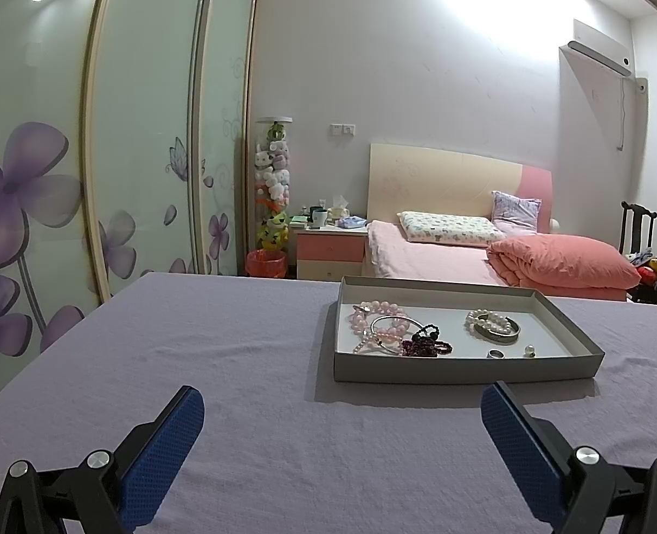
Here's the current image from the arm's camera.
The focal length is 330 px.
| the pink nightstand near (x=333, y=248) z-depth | 84.3 inches |
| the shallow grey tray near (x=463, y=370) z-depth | 11.9 inches |
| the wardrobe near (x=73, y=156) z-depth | 25.8 inches |
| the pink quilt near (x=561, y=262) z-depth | 46.7 inches |
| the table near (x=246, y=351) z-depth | 14.2 inches |
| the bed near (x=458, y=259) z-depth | 66.9 inches |
